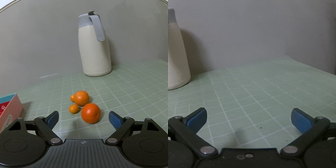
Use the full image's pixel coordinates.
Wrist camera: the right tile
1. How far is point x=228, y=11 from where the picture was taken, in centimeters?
I'd say 51 centimeters.
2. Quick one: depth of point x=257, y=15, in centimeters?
Roughly 56 centimeters.
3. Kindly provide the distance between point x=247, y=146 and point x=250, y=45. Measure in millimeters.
Roughly 478 millimeters.
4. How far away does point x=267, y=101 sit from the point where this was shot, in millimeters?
That's 302 millimeters.
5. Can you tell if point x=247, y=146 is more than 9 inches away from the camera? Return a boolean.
False
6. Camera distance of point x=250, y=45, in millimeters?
Somewhere near 593 millimeters.
